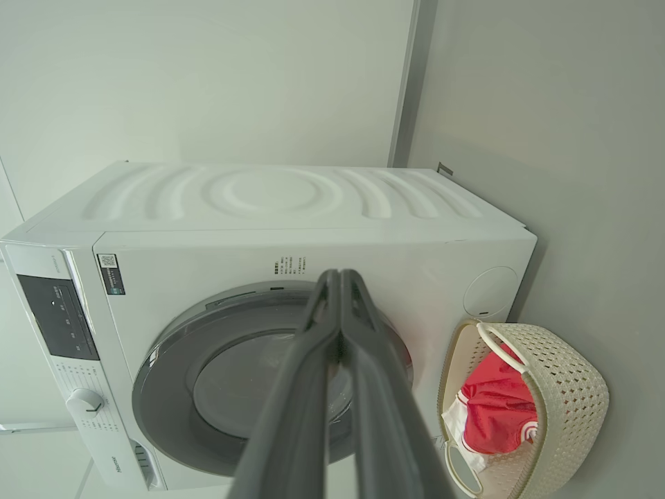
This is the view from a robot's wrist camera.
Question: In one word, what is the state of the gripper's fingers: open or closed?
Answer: Closed

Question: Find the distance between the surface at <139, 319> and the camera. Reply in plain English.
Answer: It's 461 millimeters away.

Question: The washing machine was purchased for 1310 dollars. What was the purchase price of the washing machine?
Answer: The washing machine was purchased for 1310 dollars.

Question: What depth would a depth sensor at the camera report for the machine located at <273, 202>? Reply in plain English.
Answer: The machine located at <273, 202> sits about 599 millimeters away.

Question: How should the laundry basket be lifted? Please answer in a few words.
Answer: Gently, by its handles.

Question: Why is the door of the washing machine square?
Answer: The door of the washing machine is round, not square.

